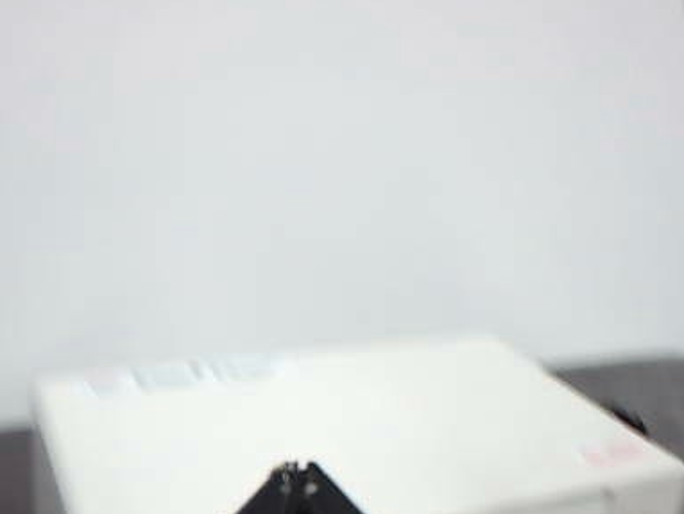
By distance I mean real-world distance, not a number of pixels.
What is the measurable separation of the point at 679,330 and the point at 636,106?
0.35 meters

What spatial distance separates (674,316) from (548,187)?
317 mm

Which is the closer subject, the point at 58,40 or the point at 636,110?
the point at 58,40

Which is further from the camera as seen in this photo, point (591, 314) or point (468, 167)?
point (591, 314)

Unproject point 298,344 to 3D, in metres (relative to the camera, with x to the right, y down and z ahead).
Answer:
(-0.052, 0.104, 0.952)

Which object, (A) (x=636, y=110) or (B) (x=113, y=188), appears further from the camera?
(A) (x=636, y=110)

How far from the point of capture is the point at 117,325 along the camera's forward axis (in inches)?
33.61

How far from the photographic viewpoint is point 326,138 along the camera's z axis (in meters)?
0.89

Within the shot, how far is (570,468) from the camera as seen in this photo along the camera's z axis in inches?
18.79

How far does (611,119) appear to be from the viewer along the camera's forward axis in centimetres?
104.2

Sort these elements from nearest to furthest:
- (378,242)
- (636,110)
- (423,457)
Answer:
(423,457)
(378,242)
(636,110)

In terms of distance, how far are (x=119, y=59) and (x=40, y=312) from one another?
26.3cm

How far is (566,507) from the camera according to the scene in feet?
1.50

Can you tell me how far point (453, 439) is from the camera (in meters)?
0.50

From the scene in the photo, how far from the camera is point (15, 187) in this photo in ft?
2.53

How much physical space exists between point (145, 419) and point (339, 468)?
12.1cm

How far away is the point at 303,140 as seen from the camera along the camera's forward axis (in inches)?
34.76

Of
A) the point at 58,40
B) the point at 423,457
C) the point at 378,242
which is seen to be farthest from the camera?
the point at 378,242

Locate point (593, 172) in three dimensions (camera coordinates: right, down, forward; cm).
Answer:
(31.5, -10.4, 105.6)

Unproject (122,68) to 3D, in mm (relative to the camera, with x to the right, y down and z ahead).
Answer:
(-209, -179, 784)

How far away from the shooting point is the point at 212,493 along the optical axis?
0.41 m

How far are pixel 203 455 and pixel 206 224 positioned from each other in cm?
44.8

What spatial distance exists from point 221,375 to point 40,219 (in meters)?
0.35
